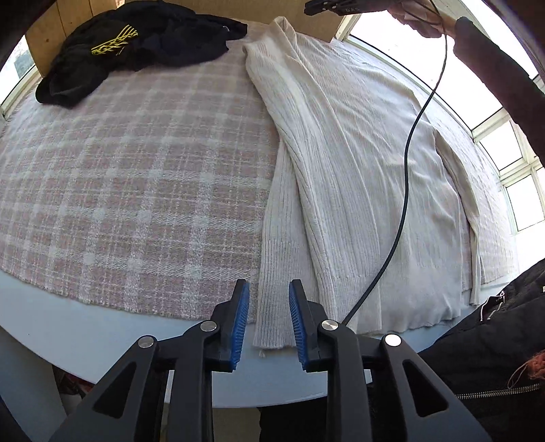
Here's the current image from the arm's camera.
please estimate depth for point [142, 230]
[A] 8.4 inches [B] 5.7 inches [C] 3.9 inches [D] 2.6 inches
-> B
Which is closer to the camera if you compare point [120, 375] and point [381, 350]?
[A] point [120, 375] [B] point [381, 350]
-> A
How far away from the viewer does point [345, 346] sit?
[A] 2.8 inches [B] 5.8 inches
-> A
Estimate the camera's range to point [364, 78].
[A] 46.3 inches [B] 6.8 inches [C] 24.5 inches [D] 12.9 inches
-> D
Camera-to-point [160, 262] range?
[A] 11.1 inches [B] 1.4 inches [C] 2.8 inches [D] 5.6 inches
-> D
